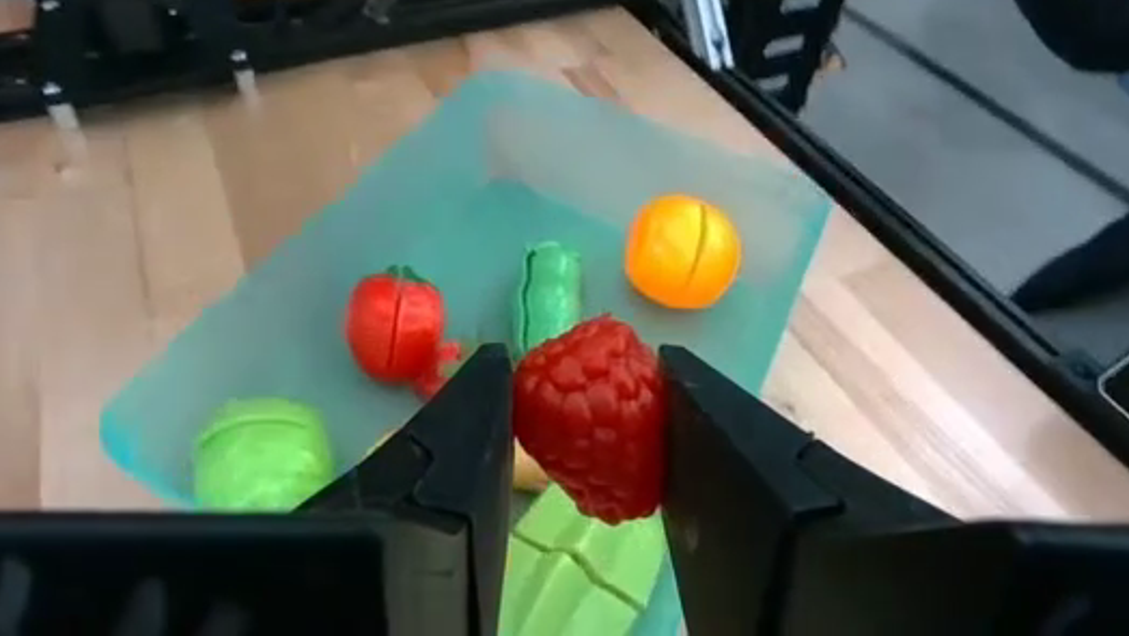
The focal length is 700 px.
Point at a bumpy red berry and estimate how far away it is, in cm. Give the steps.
Position in the image: (587, 408)
Edges: (590, 318), (590, 516)
Size in pixels = 516 - 318 = 198 px
Actual size ≈ 2.7 cm
Distance = focal length × actual size / size in pixels = 700 × 2.7 / 198 = 9.5 cm
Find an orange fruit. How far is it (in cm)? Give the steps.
Position in the image: (684, 249)
Edges: (627, 244), (740, 260)
Size in pixels = √((740 - 627)² + (260 - 244)²) = 114 px
Actual size ≈ 5.2 cm
Distance = focal length × actual size / size in pixels = 700 × 5.2 / 114 = 31.9 cm
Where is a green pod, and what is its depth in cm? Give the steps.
Position in the image: (548, 283)
Edges: (520, 299), (580, 299)
Size in pixels = 580 - 520 = 60 px
Actual size ≈ 2.8 cm
Distance = focal length × actual size / size in pixels = 700 × 2.8 / 60 = 32.7 cm
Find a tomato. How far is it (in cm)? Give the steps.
Position in the image: (397, 326)
Edges: (395, 268), (395, 382)
Size in pixels = 382 - 268 = 114 px
Actual size ≈ 4.8 cm
Distance = focal length × actual size / size in pixels = 700 × 4.8 / 114 = 29.5 cm
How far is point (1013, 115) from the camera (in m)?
1.934
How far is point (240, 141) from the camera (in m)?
0.417
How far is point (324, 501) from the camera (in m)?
0.060
